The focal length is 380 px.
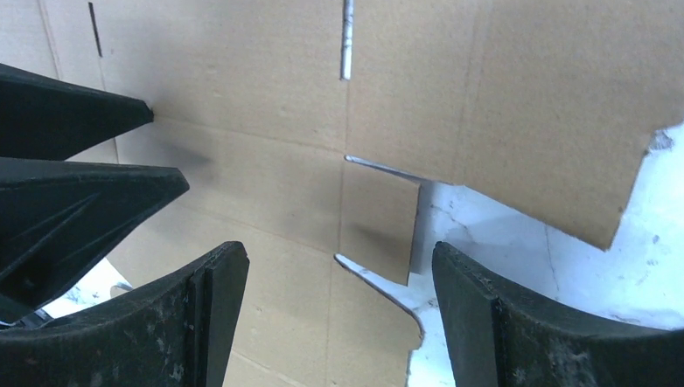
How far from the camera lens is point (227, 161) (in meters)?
0.202

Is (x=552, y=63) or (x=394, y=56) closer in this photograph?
(x=552, y=63)

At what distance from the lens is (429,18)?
0.129m

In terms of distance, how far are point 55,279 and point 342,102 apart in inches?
5.58

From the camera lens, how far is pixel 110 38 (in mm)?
228

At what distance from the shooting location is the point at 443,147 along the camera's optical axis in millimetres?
139

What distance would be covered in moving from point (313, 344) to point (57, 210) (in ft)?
0.443

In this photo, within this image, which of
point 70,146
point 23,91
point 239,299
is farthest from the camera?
point 70,146

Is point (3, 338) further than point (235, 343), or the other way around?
point (235, 343)

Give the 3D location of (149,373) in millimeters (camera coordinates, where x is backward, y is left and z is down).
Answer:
(-79, 41, 38)

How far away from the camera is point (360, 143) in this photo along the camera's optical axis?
0.515ft

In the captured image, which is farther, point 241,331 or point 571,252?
point 241,331

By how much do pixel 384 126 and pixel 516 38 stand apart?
0.054m

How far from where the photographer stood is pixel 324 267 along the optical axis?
18.7 centimetres

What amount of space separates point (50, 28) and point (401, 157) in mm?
265

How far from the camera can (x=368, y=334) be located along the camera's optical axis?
0.183 metres

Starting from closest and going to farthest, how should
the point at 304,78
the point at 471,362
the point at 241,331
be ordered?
the point at 471,362, the point at 304,78, the point at 241,331

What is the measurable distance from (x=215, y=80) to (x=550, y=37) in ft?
0.487

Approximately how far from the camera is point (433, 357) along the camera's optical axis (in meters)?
0.167

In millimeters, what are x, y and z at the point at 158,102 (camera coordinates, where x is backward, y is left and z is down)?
(-219, 105, -52)

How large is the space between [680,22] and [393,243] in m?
0.113

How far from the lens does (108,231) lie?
170 millimetres

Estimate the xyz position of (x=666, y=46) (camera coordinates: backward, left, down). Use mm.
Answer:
(-98, -86, -39)
